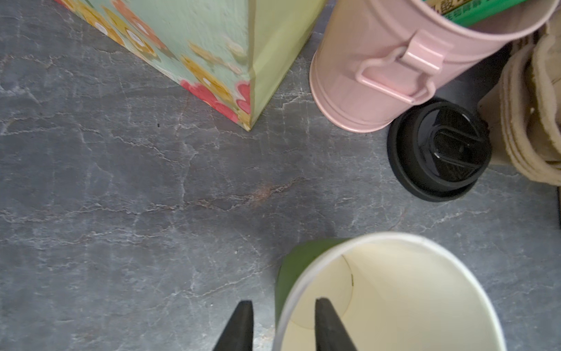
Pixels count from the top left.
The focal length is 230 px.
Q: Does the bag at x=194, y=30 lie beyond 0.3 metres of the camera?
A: Nope.
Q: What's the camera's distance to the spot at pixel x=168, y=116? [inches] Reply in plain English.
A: The camera is separated from the spot at pixel x=168, y=116 by 7.6 inches.
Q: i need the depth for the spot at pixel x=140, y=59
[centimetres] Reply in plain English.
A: The z-distance from the camera to the spot at pixel x=140, y=59 is 19.6 centimetres.
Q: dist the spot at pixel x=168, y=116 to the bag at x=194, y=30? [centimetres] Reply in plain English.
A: The straight-line distance between the spot at pixel x=168, y=116 and the bag at x=194, y=30 is 10.2 centimetres.
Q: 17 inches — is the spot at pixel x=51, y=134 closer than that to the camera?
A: Yep.
